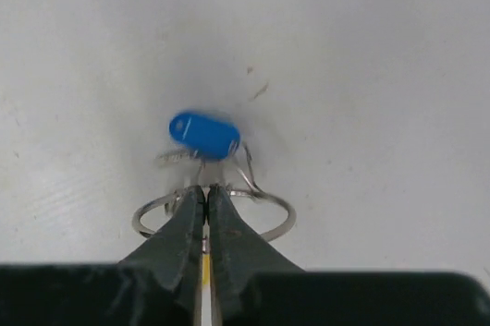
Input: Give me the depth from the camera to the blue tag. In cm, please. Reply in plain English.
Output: It's 26.3 cm away.
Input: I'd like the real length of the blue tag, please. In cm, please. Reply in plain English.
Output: around 4.8 cm
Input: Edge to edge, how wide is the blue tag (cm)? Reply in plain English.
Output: 2.8 cm, roughly.
